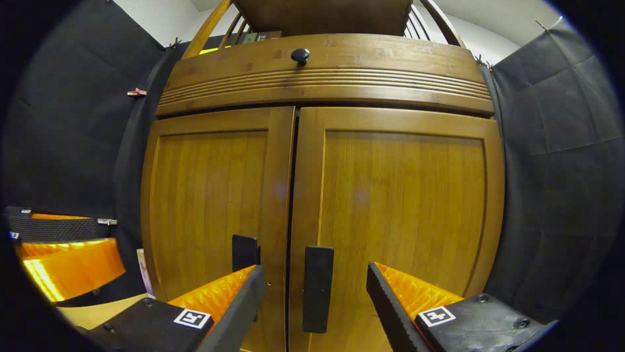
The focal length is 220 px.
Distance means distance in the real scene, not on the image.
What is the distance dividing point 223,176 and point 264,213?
0.259ft

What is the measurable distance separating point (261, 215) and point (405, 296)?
0.643ft

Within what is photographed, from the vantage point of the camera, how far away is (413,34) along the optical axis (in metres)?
0.473

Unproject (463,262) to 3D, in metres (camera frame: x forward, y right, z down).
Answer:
(0.196, 0.189, 0.125)

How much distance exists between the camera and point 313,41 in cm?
27.0

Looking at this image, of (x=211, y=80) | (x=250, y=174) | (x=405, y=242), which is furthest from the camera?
(x=211, y=80)

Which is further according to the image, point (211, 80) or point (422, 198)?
point (211, 80)

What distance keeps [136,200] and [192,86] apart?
0.792 meters

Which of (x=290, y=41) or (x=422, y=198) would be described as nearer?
(x=422, y=198)

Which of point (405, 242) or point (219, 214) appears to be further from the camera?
point (219, 214)

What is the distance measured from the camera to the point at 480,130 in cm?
20.7

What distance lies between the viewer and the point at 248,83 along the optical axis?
273mm

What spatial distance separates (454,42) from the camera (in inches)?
9.88

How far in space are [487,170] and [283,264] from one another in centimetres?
28.9

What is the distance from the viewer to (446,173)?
21.4cm

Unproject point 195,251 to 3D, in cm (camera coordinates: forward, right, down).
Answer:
(26.0, -17.2, 12.8)

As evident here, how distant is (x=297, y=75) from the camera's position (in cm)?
26.2

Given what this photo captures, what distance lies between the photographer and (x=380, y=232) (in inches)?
8.70

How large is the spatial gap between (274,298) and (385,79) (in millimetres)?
361

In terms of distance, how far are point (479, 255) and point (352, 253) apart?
17.2 centimetres

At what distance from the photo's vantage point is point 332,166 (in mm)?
239

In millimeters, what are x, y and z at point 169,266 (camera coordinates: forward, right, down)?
(266, -239, 173)

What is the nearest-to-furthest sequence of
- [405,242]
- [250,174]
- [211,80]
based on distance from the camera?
1. [405,242]
2. [250,174]
3. [211,80]
